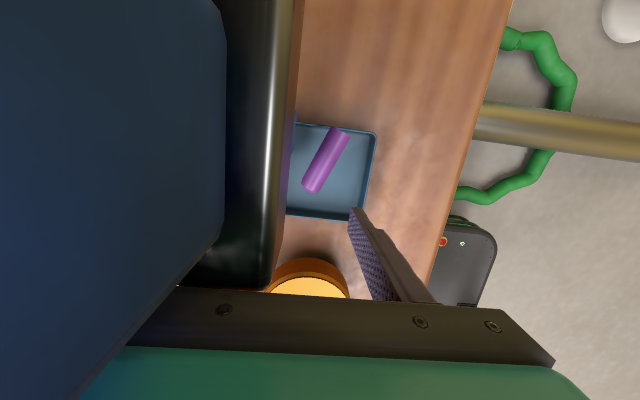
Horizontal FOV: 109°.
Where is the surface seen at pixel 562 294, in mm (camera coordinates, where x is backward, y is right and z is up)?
(-1495, 1569, -612)

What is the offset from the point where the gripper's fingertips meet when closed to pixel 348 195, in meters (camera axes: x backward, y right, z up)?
(-0.143, 0.052, 0.020)

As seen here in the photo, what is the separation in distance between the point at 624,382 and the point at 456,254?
2.13 meters

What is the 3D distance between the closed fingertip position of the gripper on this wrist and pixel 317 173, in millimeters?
69

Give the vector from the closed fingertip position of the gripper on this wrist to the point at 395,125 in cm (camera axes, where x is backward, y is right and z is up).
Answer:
(-12.4, 11.7, 12.0)

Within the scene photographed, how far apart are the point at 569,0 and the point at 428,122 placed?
1.42 meters

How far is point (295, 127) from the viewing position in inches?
12.46

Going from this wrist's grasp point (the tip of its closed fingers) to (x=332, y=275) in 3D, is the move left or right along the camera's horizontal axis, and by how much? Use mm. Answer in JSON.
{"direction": "right", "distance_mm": 26}

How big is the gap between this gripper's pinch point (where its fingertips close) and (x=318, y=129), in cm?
15.9

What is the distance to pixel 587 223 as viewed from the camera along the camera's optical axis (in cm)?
135.5

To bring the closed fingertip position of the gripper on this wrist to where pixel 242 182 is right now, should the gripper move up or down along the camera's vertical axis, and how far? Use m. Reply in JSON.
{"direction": "up", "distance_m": 0.018}

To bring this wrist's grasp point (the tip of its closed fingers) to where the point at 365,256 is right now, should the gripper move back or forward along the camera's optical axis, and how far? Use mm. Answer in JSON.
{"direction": "back", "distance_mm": 58}

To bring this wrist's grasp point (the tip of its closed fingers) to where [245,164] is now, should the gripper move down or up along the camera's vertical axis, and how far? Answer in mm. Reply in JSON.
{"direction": "up", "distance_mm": 23}

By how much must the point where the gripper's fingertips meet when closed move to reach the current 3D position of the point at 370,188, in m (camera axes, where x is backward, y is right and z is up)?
(-0.150, 0.086, 0.031)

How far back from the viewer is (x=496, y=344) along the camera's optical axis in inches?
2.61

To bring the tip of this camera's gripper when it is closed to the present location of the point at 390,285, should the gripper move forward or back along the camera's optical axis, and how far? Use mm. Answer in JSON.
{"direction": "back", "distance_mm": 100}

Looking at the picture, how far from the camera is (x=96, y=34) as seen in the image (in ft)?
0.08

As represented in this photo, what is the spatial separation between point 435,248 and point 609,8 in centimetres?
155.7

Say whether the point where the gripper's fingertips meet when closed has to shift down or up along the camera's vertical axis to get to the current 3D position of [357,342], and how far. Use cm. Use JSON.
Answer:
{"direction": "down", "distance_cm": 2.4}

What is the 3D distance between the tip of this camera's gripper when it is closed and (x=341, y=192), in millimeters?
149
